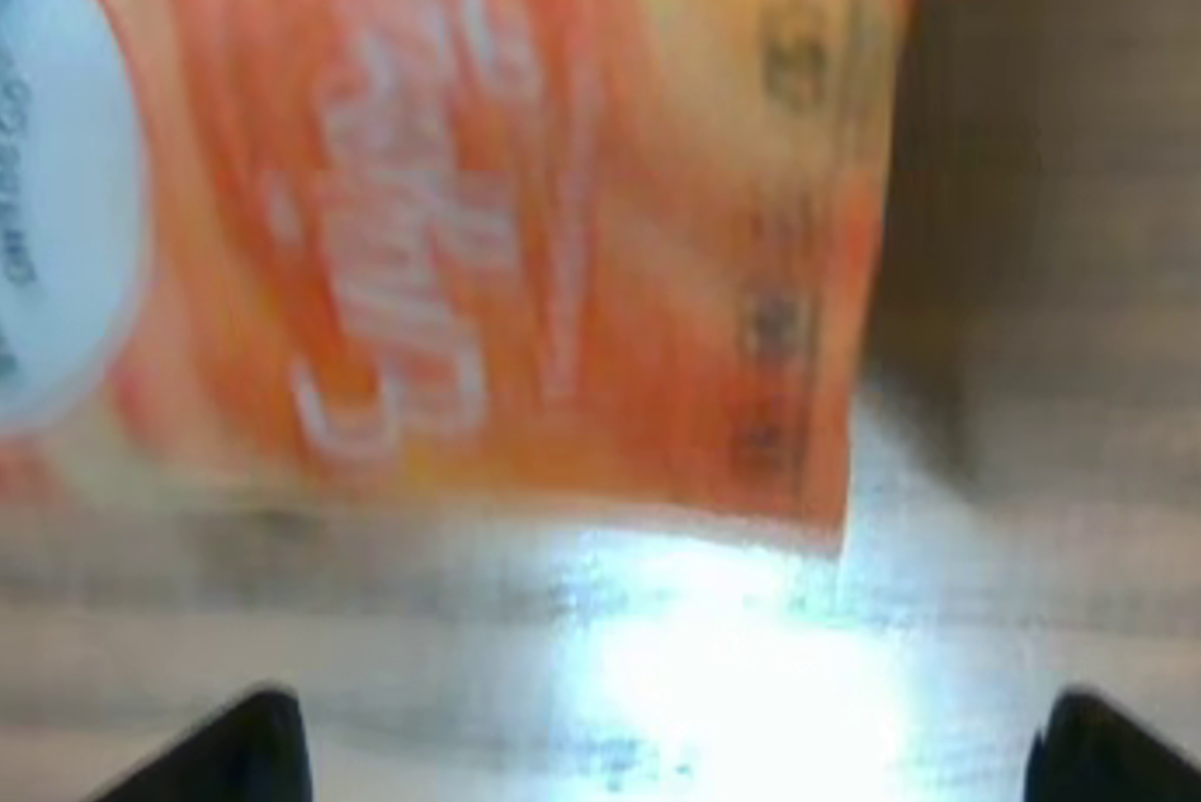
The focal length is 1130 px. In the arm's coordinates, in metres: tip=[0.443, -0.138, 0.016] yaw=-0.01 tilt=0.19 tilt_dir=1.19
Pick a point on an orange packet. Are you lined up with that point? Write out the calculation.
Orange packet: at (348, 53)
Going straight down, the gripper lands at: (644, 613)
Error right in the picture ≈ -0.020 m
Error up in the picture ≈ 0.058 m
Picture right, in the arm's axes = (cos(yaw), sin(yaw)) = (cos(-0.01), sin(-0.01)) = (1.000, -0.010)
Picture up, in the arm's axes = (-sin(yaw), cos(yaw)) = (0.010, 1.000)
Move = error right · picture right + error up · picture up = -0.020 · (1.000, -0.010) + 0.058 · (0.010, 1.000) = (-0.019, 0.058) m
Target = tip + move = (0.443, -0.138) + (-0.019, 0.058) = (0.424, -0.080) m
Length of the move = √((-0.019)² + 0.058²) = 0.061 m
Lined up (within 0.02 m)? 0.061 ≥ 0.02, so no
